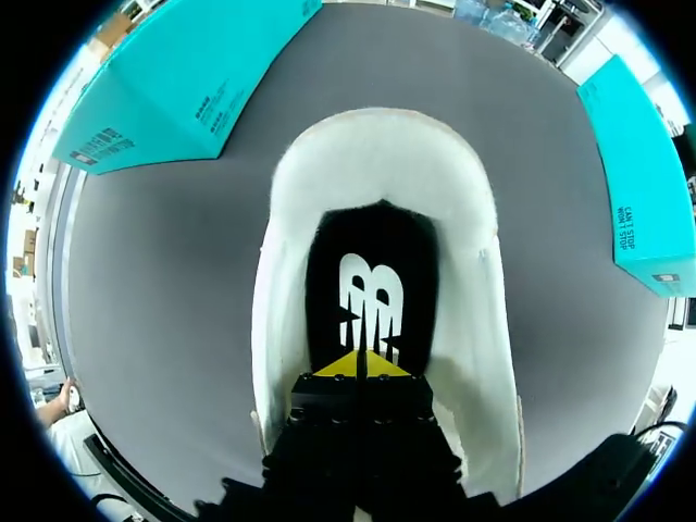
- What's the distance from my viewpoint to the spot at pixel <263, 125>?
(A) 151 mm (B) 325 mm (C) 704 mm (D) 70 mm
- (A) 151 mm
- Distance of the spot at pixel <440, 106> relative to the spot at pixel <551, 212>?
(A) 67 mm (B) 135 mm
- (B) 135 mm
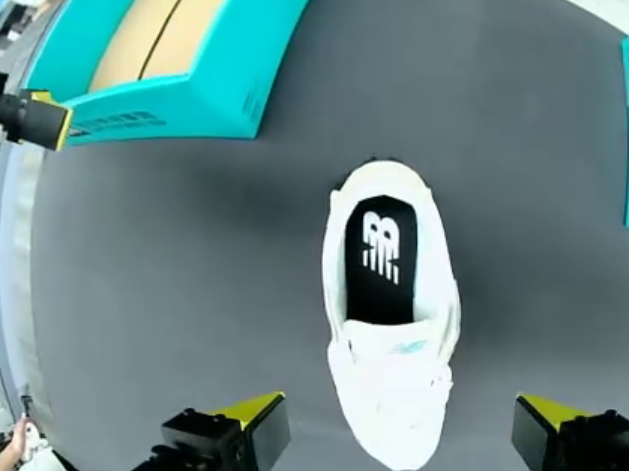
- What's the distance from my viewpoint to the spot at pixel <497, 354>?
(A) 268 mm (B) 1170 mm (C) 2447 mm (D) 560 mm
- (A) 268 mm
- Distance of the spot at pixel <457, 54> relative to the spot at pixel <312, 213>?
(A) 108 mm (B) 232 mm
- (B) 232 mm
